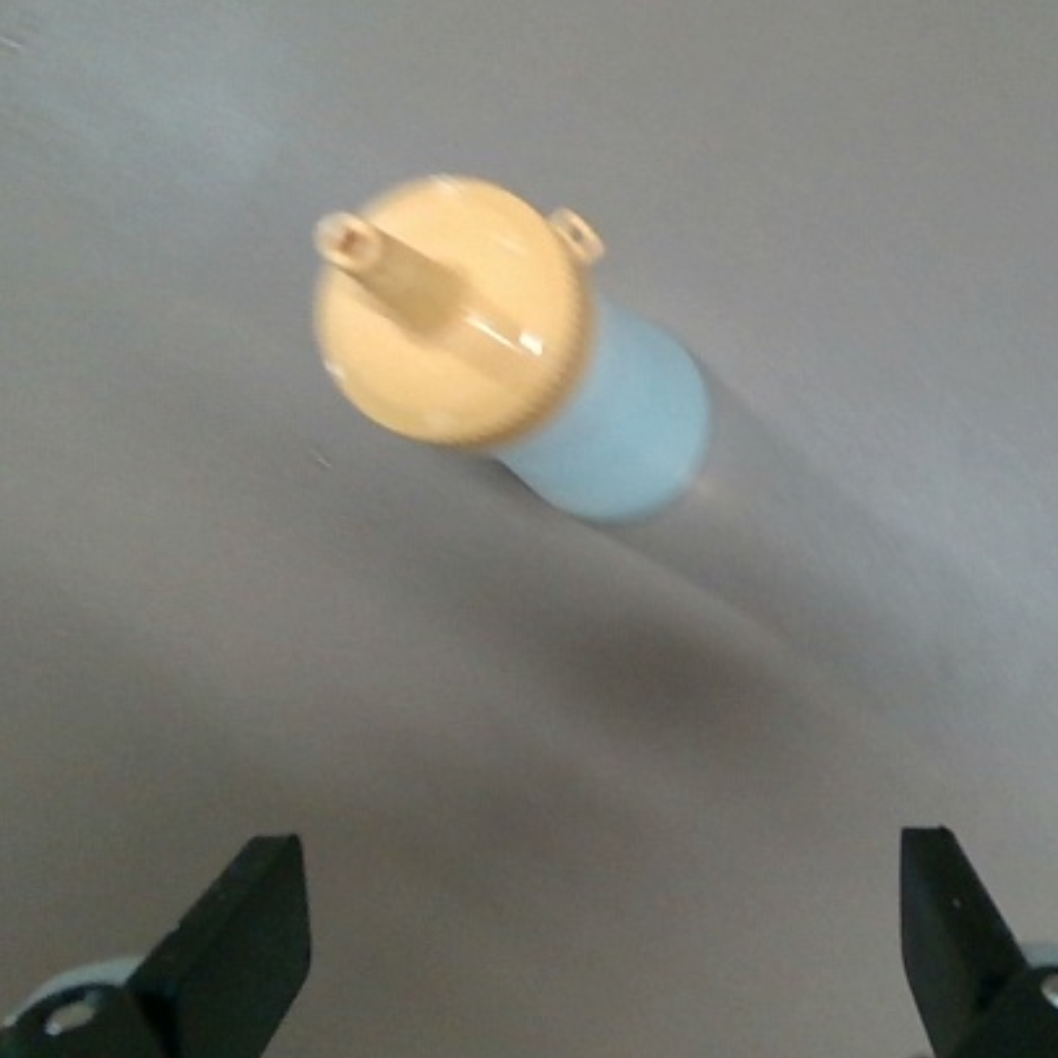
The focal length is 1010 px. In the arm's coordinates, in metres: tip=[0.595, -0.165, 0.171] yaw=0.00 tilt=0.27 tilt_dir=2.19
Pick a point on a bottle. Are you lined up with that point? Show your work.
Bottle: pixel (501, 358)
Where the gripper would land: (721, 710)
Offset right in the picture ~ -0.025 m
Offset up in the picture ~ 0.086 m
Picture right, in the arm's axes = (cos(yaw), sin(yaw)) = (cos(0.00), sin(0.00)) = (1.000, 0.000)
Picture up, in the arm's axes = (-sin(yaw), cos(yaw)) = (0.000, 1.000)
Move = offset right * picture right + offset up * picture up = -0.025 * (1.000, 0.000) + 0.086 * (0.000, 1.000) = (-0.025, 0.086) m
Goal = tip + move = (0.595, -0.165) + (-0.025, 0.086) = (0.570, -0.079) m
Distance to move = sqrt((-0.025)**2 + 0.086**2) = 0.090 m
Lined up (within 0.02 m)? 0.090 >= 0.02, so no
